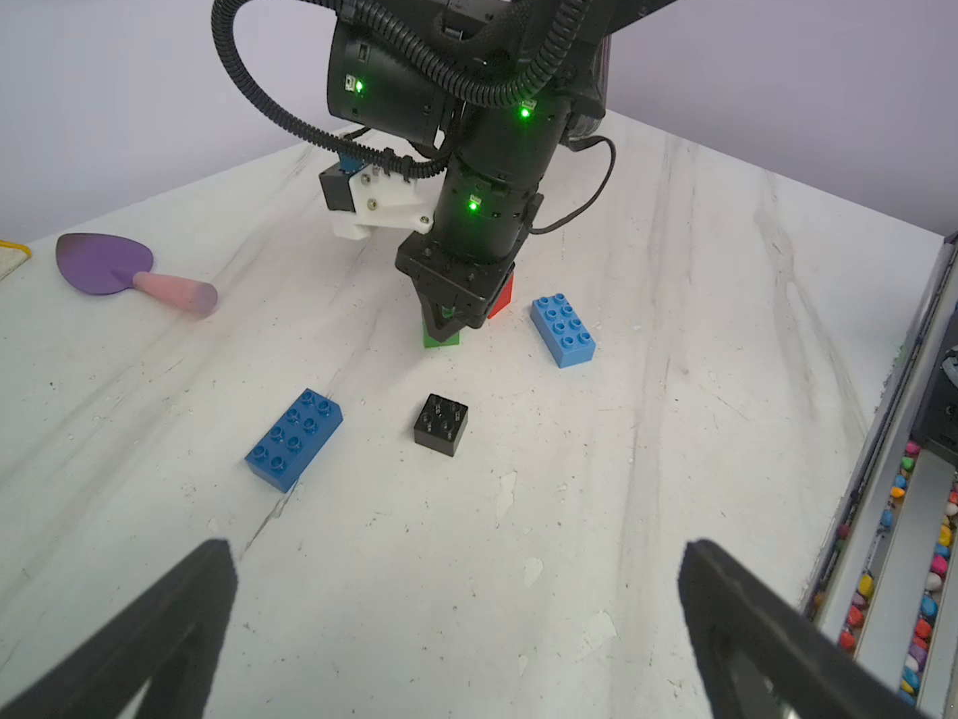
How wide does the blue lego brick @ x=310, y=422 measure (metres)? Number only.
0.035
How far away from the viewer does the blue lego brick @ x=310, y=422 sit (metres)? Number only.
0.333
